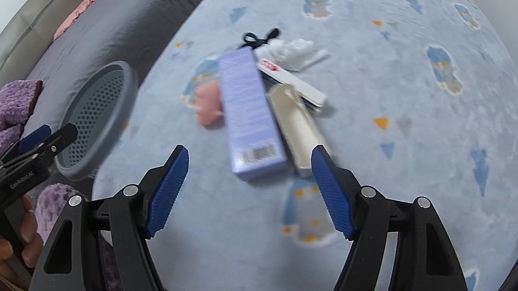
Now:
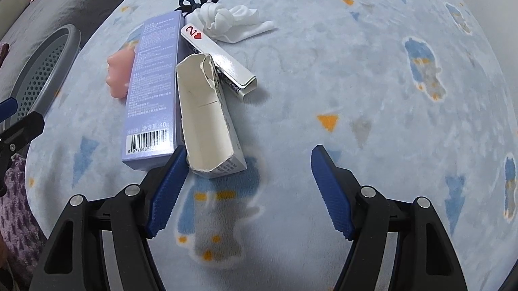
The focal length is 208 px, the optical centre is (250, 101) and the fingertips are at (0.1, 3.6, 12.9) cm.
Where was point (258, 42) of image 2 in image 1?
[318, 69]
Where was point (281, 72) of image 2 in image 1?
[341, 90]
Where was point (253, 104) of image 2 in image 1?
[326, 117]
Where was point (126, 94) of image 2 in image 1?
[221, 120]
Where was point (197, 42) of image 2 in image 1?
[275, 73]
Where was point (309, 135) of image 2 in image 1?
[370, 135]
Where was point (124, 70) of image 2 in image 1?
[212, 101]
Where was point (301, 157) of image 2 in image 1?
[368, 151]
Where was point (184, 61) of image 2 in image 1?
[274, 90]
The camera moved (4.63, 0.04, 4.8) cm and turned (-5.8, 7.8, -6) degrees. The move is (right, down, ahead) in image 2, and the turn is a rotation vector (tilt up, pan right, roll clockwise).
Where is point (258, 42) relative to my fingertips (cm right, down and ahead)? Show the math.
In image 1: (318, 69)
Lens distortion: too large to triangulate
Estimated depth ≈ 19.5 cm
Right of the camera = (x − centre x) × depth ÷ focal length = (258 − 250) × 19.5 ÷ 208 = 0.8 cm
Down from the camera = (y − centre y) × depth ÷ focal length = (42 − 101) × 19.5 ÷ 208 = -5.5 cm
From the fingertips = (right, down, depth) − fingertips = (0.8, -5.5, 19.5) − (0.1, 3.6, 12.9) = (0.7, -9.1, 6.6) cm
Between the fingers? no
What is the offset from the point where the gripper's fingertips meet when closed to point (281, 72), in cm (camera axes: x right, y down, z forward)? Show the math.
In image 1: (341, 90)
Lens distortion: too large to triangulate
Estimated depth ≈ 17.5 cm
Right of the camera = (x − centre x) × depth ÷ focal length = (281 − 250) × 17.5 ÷ 208 = 2.6 cm
Down from the camera = (y − centre y) × depth ÷ focal length = (72 − 101) × 17.5 ÷ 208 = -2.4 cm
From the fingertips = (right, down, depth) − fingertips = (2.6, -2.4, 17.5) − (0.1, 3.6, 12.9) = (2.5, -6.0, 4.6) cm
Between the fingers? no
